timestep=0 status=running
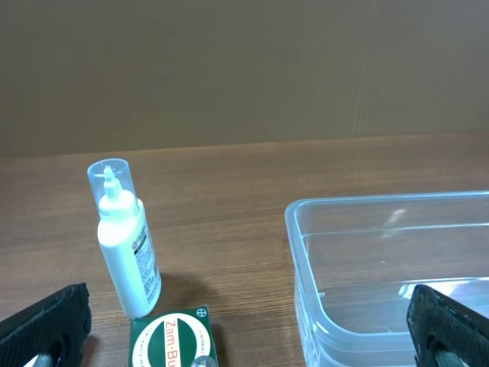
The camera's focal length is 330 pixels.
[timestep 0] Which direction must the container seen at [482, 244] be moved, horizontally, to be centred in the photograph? left
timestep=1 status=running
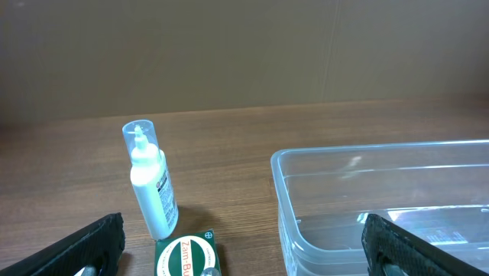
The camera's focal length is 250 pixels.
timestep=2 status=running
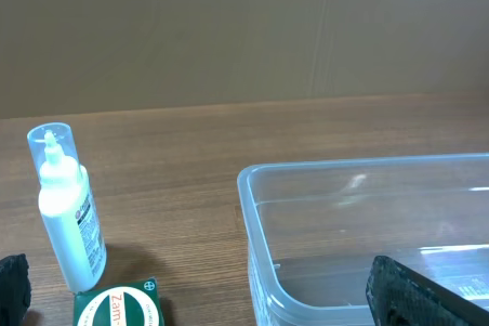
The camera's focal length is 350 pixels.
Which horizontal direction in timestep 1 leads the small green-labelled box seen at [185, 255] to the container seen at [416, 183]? right
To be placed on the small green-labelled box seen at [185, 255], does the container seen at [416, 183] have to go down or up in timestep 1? down
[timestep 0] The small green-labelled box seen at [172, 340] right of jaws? no
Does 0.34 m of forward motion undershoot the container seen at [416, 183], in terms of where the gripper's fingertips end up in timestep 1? no
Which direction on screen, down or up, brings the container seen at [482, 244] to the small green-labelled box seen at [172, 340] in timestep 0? down
